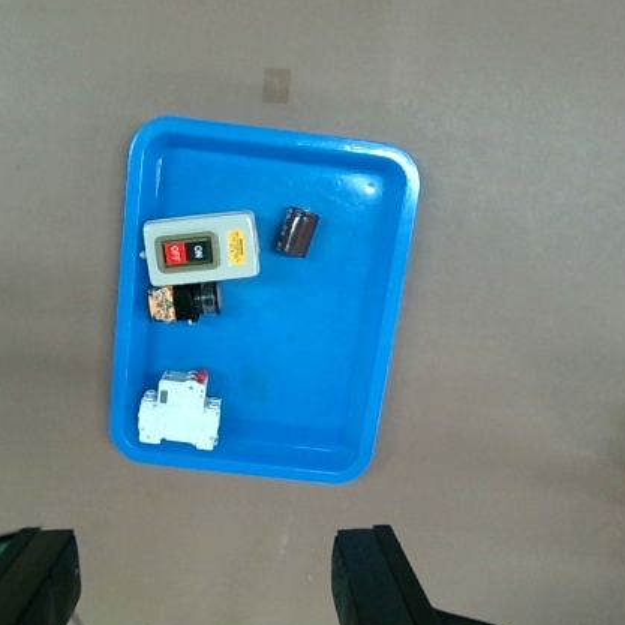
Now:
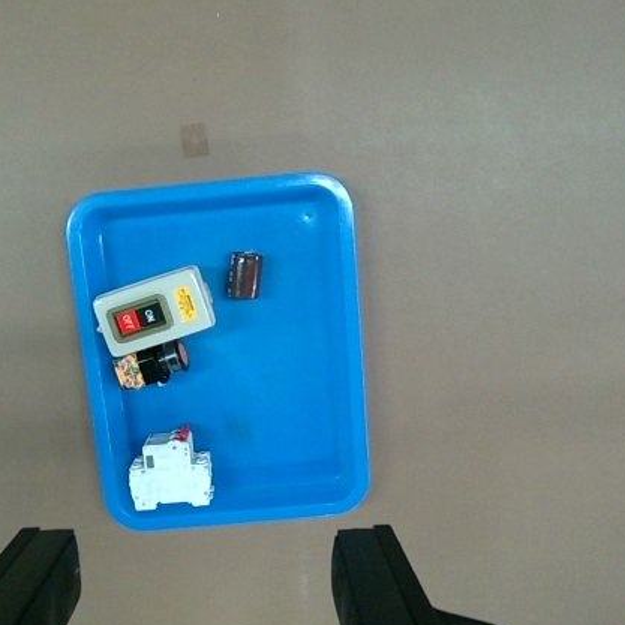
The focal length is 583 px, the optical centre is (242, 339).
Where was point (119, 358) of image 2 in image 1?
[155, 288]
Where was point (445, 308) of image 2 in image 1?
[481, 306]
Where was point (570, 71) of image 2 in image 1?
out of view
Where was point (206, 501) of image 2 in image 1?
[209, 446]
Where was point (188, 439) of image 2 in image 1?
[204, 382]
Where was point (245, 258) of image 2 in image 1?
[302, 215]
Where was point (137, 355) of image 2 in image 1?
[173, 289]
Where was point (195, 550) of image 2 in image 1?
[185, 492]
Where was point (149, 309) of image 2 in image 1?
[198, 245]
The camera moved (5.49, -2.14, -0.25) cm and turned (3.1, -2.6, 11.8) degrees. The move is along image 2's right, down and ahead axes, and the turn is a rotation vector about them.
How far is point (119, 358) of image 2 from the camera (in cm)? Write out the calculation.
Same point in image 1: (155, 288)
Lens distortion: small
Without the rotation = (155, 288) rotated by (-3.1, 2.6, -11.8) degrees = (177, 336)
Parallax in x = 177 - 119 = 58 px
Pixels from centre = 177 - 242 = -65 px
Depth = (focal length * move right - pixels from centre * move ahead) / parallax = (583 * 5.49 - (-65) * (-0.25)) / 58 = (3200.67 - 16.25) / 58 = 3184.42 / 58 = 54.9 cm
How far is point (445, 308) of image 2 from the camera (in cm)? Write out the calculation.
Same point in image 1: (481, 306)
Lens distortion: small
Without the rotation = (481, 306) rotated by (-3.1, 2.6, -11.8) degrees = (502, 285)
Parallax in x = 502 - 445 = 57 px
Pixels from centre = 502 - 242 = 260 px
Depth = (focal length * move right - pixels from centre * move ahead) / parallax = (583 * 5.49 - 260 * (-0.25)) / 57 = (3200.67 - (-65)) / 57 = 3265.67 / 57 = 57.3 cm
